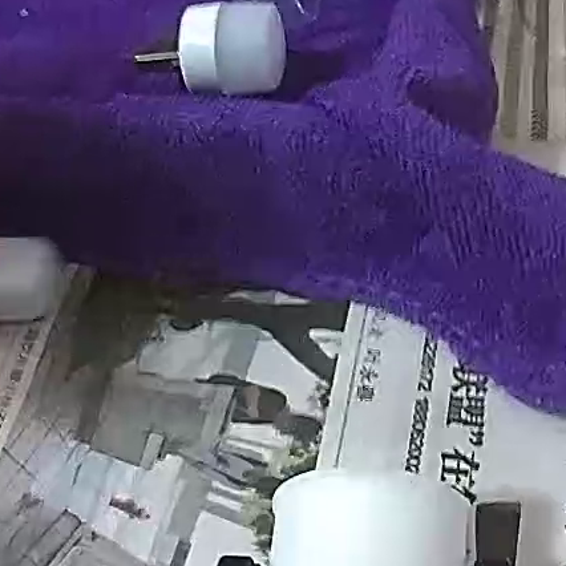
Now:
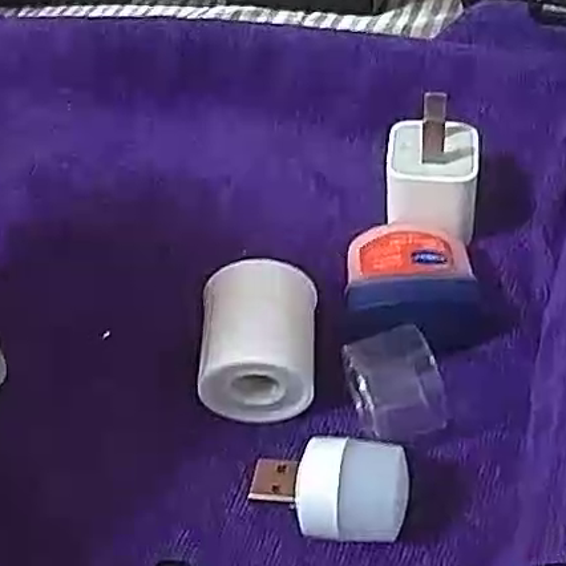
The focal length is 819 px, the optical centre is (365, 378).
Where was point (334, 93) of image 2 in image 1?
out of view
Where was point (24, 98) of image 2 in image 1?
out of view
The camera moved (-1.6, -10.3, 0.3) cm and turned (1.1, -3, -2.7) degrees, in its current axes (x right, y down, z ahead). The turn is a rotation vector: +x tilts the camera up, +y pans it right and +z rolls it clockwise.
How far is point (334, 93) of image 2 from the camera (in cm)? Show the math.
Match in image 1: out of view, so can't triangulate
Depth ≈ 26.5 cm
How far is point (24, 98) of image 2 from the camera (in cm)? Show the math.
Match in image 1: out of view, so can't triangulate
Depth ≈ 29.4 cm
